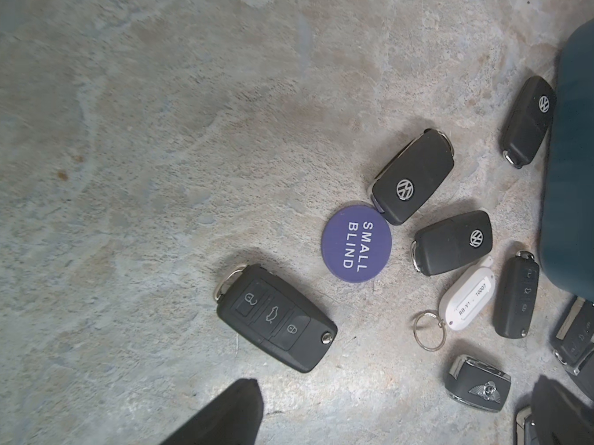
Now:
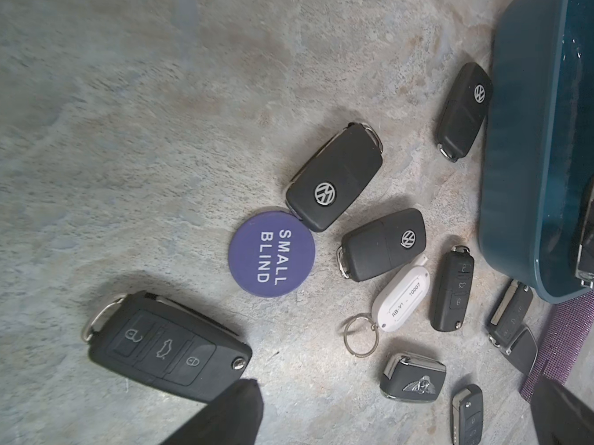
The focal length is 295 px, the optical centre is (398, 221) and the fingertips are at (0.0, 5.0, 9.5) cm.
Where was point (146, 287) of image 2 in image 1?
[259, 262]
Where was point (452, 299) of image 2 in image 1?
[517, 304]
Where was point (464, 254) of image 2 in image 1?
[529, 260]
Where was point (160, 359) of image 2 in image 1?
[268, 323]
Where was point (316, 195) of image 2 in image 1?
[397, 190]
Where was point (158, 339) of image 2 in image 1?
[268, 305]
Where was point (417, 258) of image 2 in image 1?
[484, 260]
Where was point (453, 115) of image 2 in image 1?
[519, 123]
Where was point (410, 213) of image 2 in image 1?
[478, 214]
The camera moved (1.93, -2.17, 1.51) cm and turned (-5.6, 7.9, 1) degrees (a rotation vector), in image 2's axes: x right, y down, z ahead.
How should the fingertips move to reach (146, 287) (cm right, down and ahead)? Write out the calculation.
Same point in image 1: (259, 262)
Lens distortion: small
Corrected for the turn = (259, 262) rotated by (5.6, -7.9, -1) degrees = (208, 238)
Shift in x = 208 - 146 = 62 px
Pixels from centre = 208 - 398 = -190 px
Depth = (focal length × move right - pixels from centre × move ahead) / shift = (295 × 1.93 - (-190) × 1.51) / 62 = (569.35 - (-286.9)) / 62 = 856.25 / 62 = 13.8 cm
Right of the camera ≈ -11.8 cm
Down from the camera ≈ 2.9 cm
From the fingertips = (right, down, depth) - fingertips = (-11.8, 2.9, 13.8) - (0.0, 5.0, 9.5) = (-11.8, -2.1, 4.3) cm
Between the fingers? no
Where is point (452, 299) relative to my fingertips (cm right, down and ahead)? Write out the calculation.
Same point in image 1: (517, 304)
Lens distortion: small
Corrected for the turn = (517, 304) rotated by (5.6, -7.9, -1) degrees = (471, 269)
Shift in y = 269 - 299 = -30 px
Pixels from centre = 269 - 221 = 48 px
Depth = (focal length × move down - pixels from centre × move ahead) / shift = (295 × (-2.17) - 48 × 1.51) / (-30) = (-640.15 - 72.48) / (-30) = -712.63 / (-30) = 23.8 cm
Right of the camera ≈ 4.3 cm
Down from the camera ≈ 5.9 cm
From the fingertips = (right, down, depth) - fingertips = (4.3, 5.9, 23.8) - (0.0, 5.0, 9.5) = (4.3, 0.9, 14.3) cm
Between the fingers? no
